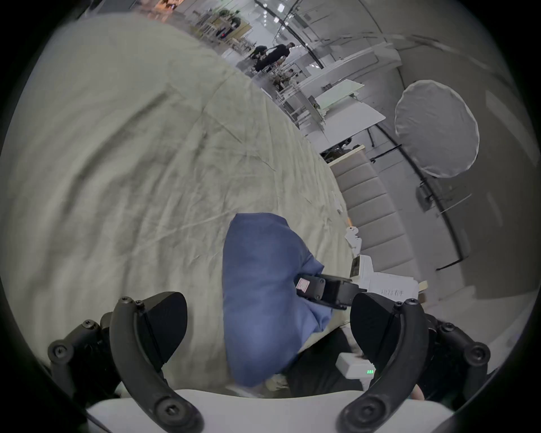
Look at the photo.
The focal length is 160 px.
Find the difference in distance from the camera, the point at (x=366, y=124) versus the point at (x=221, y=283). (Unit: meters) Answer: about 2.127 meters
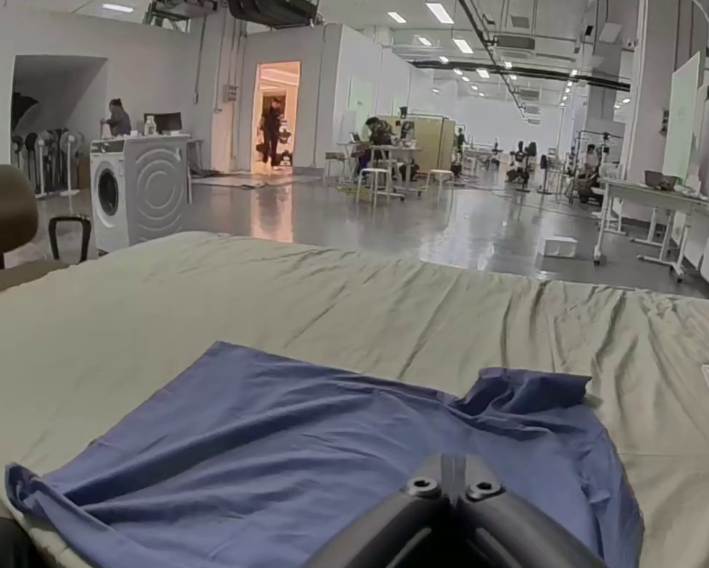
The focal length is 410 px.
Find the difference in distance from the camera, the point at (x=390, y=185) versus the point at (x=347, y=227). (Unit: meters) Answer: about 1.876 meters
